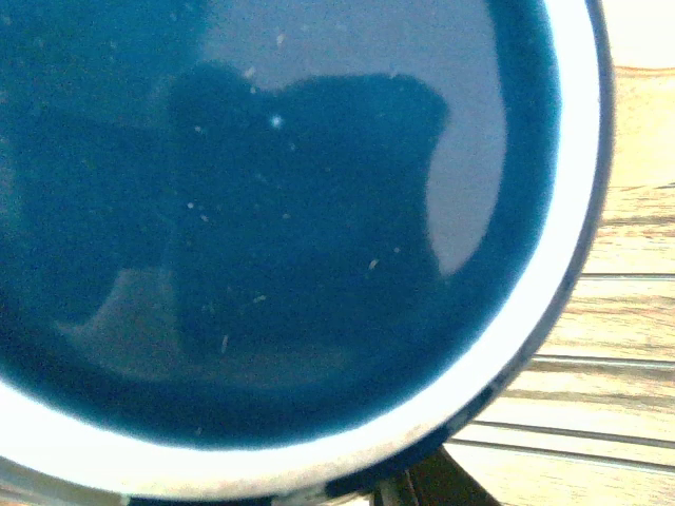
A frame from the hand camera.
Please verify whether the lens is less than 100 millimetres from the point at (611, 434). Return a boolean.
Answer: false
Quick one: the point at (551, 481) or the point at (661, 172), which is farther out from the camera?
Answer: the point at (551, 481)
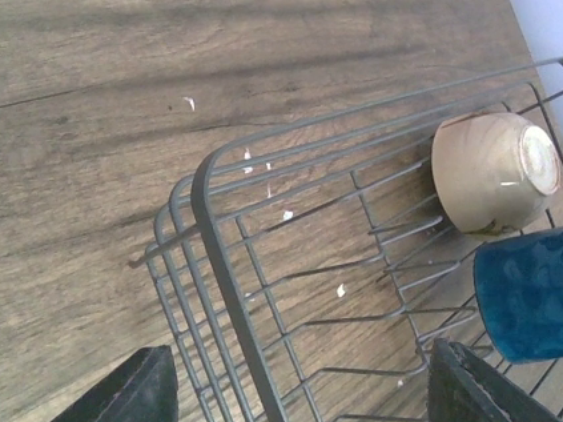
Please verify whether the lens is less than 500 millimetres from the point at (517, 171). Return a boolean.
Answer: true
Quick one: the point at (409, 100) or the point at (238, 71), which is farther out from the camera?
Answer: the point at (409, 100)
